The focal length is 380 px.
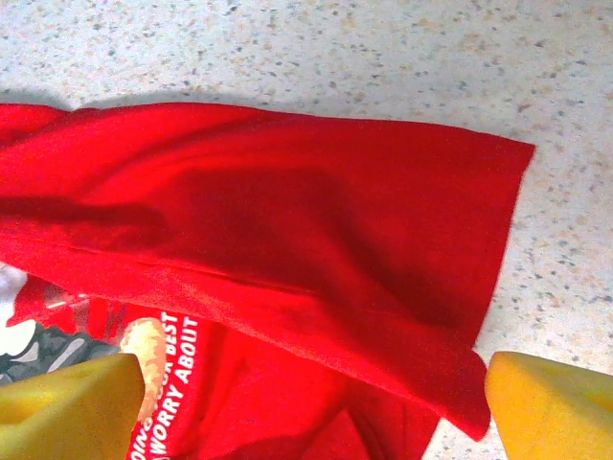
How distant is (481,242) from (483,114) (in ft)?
0.180

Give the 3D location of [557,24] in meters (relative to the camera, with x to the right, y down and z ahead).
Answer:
(0.101, -0.085, 0.150)

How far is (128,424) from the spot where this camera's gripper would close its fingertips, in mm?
45

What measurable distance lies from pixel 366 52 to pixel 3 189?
0.217m

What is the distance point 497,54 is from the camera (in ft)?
0.513

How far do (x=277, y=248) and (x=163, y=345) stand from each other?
10.1cm

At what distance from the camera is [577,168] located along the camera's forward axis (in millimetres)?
151

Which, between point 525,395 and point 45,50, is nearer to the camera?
point 525,395

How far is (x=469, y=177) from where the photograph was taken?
0.157 m

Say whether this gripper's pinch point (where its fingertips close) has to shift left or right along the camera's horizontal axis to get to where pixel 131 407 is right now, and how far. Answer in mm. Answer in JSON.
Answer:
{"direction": "left", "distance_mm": 44}

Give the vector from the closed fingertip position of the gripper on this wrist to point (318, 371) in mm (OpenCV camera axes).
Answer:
(3, 29, 80)

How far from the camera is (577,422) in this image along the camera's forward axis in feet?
0.208

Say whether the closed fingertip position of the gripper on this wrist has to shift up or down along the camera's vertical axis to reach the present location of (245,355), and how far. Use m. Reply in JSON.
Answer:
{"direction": "down", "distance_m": 0.026}

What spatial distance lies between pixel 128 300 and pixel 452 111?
17.1 centimetres

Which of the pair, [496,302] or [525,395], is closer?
[525,395]

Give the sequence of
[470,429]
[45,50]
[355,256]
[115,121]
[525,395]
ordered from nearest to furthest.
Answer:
[525,395] → [470,429] → [355,256] → [115,121] → [45,50]

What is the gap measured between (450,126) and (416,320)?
81 millimetres

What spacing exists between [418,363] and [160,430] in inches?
5.78

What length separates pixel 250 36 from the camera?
7.23 inches

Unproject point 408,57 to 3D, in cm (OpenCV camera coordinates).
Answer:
(4.5, -7.8, 16.5)

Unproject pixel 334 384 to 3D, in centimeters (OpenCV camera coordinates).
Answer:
(1.2, 7.0, 17.3)

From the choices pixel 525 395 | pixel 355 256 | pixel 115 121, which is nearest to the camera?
pixel 525 395

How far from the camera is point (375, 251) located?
0.164m

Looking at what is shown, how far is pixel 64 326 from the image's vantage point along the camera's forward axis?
21.9 cm

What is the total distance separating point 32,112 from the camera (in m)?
0.211

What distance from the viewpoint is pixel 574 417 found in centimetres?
6.4

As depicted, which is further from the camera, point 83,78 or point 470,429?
point 83,78
